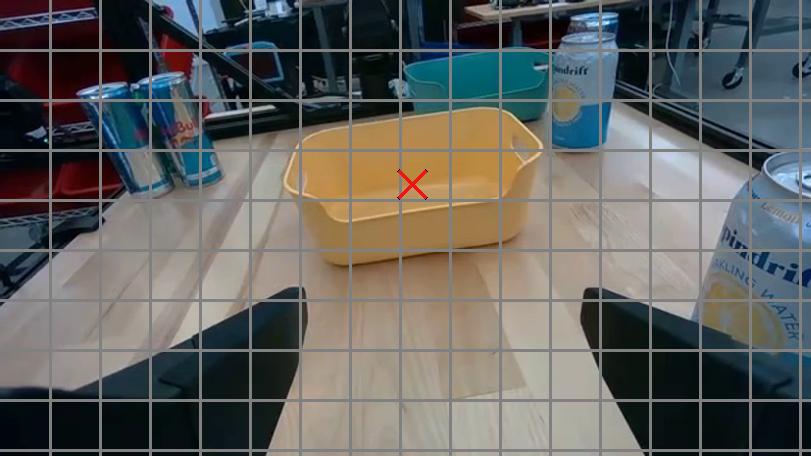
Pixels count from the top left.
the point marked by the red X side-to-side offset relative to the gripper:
0.6 centimeters to the left.
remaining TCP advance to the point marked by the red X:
33.0 centimeters.
